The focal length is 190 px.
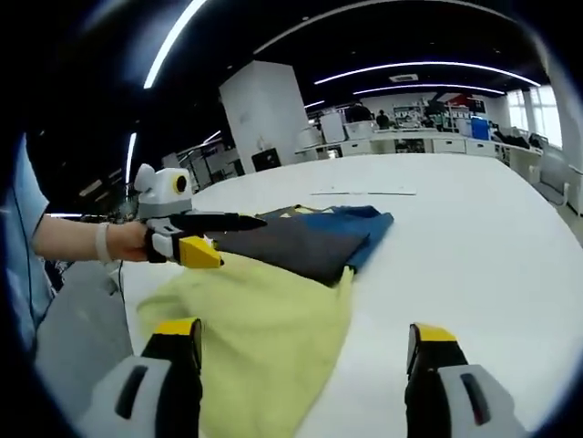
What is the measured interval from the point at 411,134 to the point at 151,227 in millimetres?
2659

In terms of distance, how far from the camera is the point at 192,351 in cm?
6.7

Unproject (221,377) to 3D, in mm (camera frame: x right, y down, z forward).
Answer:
(-77, 138, 135)

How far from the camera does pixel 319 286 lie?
0.700ft

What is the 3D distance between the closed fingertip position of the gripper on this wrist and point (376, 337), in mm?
66

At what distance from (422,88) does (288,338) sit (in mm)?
6755

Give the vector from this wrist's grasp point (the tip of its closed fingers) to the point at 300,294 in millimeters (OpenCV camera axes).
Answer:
(-13, 13, 83)

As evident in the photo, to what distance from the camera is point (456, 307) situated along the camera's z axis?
0.440 feet

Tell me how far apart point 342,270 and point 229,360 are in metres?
0.16

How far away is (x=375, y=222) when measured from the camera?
298mm

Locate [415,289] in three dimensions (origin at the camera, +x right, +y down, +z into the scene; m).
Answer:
(0.122, 0.060, 0.174)

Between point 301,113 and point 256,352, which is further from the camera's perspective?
point 301,113

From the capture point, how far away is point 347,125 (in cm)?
207.5

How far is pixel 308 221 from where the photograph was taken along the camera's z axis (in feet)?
1.15

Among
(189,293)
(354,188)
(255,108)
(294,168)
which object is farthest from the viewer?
(255,108)

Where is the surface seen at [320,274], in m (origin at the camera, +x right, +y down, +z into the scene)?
(0.022, 0.048, 0.228)

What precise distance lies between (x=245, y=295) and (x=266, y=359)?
4.04 inches

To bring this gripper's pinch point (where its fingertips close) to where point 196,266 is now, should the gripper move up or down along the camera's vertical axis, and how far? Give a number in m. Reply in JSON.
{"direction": "up", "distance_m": 0.025}

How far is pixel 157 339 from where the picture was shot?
6.4cm

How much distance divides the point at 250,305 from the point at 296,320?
0.220ft

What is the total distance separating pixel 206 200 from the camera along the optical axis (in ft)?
3.38

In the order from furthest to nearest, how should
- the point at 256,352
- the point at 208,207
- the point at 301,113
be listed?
1. the point at 301,113
2. the point at 208,207
3. the point at 256,352

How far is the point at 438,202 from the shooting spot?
322 mm

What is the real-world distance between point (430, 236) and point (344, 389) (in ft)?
0.78

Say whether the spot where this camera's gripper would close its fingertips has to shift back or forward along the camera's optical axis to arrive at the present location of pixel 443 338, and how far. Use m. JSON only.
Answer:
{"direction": "back", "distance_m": 0.060}
